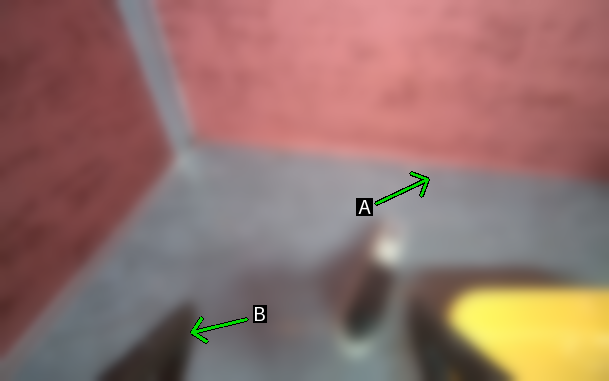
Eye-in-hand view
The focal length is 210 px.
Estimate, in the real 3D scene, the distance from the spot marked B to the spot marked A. Measured in 3D, the distance from the spot marked B to the spot marked A is 16.4 in.
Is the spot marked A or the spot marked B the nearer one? In this photo, of the spot marked A and the spot marked B, the one closer to the camera is the spot marked B.
